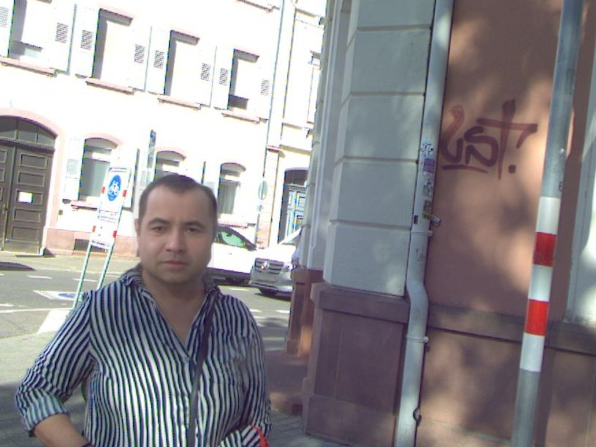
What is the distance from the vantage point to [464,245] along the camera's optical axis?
4311mm

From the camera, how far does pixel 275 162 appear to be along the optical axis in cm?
2530

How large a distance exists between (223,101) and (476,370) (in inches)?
813

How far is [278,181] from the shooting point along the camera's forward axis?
25.5 m

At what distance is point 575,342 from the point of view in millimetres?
3918

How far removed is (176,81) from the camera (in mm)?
23126

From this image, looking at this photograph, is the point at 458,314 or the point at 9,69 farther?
the point at 9,69

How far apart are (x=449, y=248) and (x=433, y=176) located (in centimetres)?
43

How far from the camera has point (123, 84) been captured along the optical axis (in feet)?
72.3

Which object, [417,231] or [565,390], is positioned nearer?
[565,390]

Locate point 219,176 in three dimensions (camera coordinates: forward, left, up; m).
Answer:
(24.05, 2.60, 1.47)

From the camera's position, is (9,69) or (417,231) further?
(9,69)

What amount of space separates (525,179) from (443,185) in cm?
48

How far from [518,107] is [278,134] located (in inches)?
840

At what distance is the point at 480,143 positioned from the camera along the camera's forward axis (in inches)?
169

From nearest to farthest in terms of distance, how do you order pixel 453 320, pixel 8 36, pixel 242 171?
1. pixel 453 320
2. pixel 8 36
3. pixel 242 171

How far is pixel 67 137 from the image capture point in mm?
20903

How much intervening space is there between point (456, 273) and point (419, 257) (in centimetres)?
23

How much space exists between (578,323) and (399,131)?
1501 mm

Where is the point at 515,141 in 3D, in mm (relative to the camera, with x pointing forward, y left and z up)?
(4212, -1261, 457)

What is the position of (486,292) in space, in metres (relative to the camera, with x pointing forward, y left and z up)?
(4.24, -1.11, -0.39)

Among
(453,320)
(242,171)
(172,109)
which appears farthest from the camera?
(242,171)

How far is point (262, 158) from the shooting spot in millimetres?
25089
